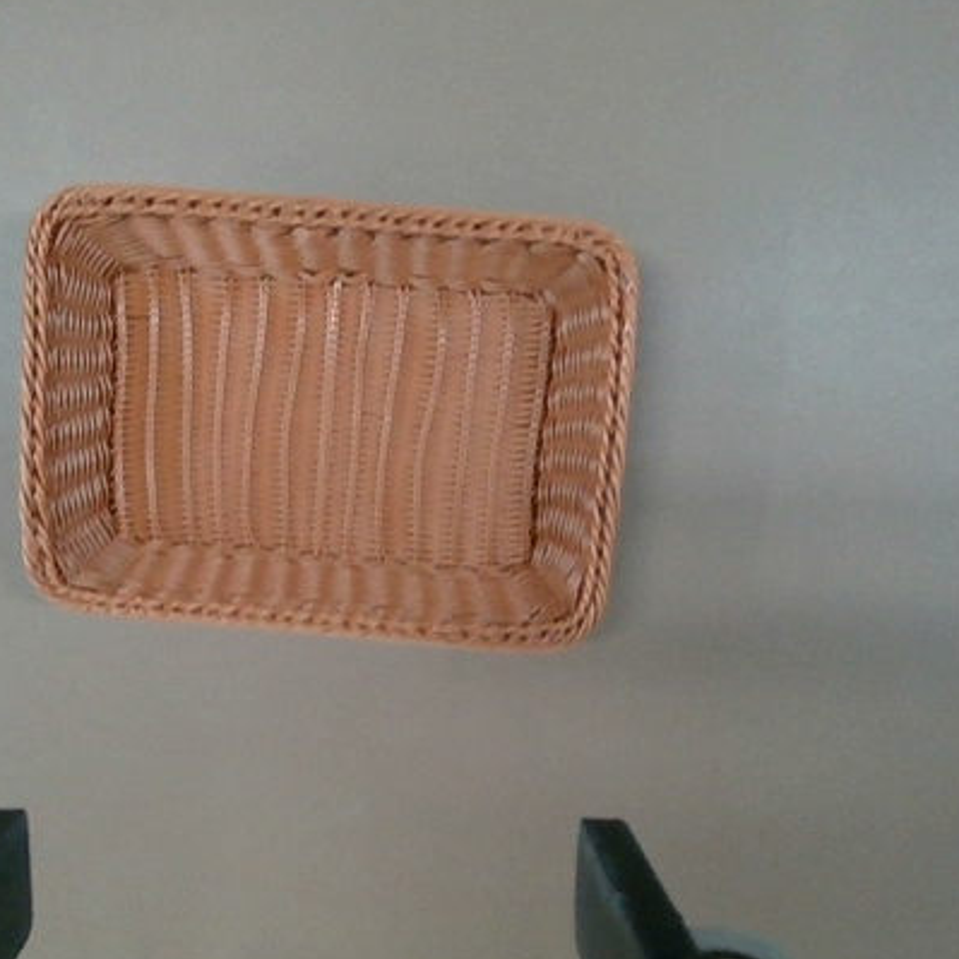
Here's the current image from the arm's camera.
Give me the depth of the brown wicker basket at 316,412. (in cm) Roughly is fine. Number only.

59

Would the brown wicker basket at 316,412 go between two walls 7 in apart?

No

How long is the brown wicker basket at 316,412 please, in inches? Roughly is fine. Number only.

14

